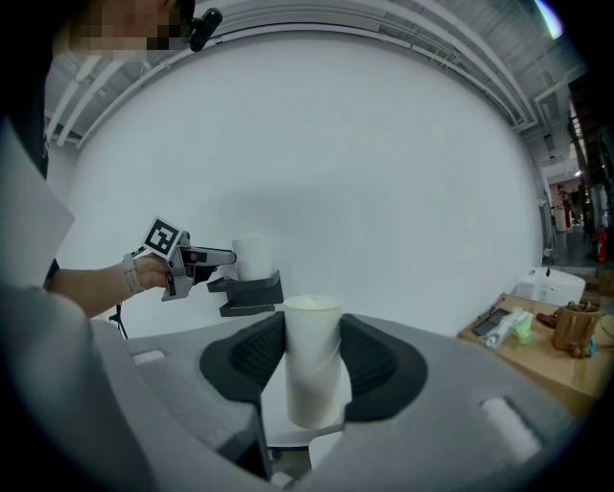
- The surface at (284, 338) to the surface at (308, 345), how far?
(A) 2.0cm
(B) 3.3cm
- A
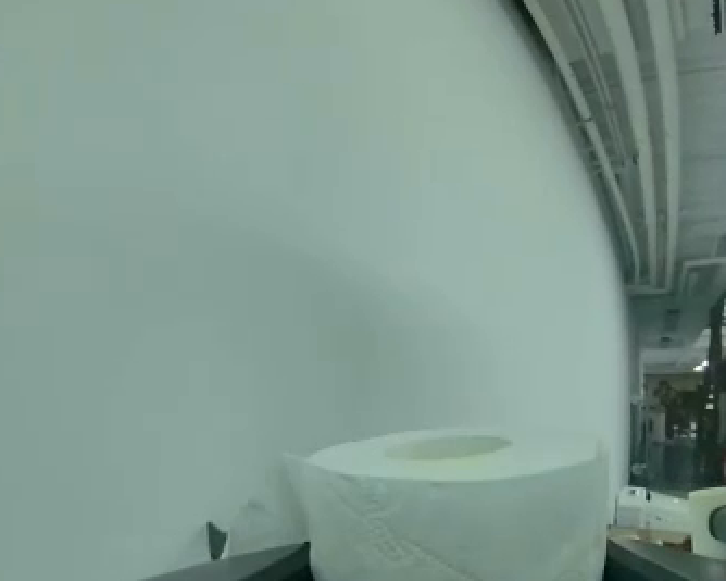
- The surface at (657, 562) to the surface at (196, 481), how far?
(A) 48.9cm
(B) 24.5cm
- B
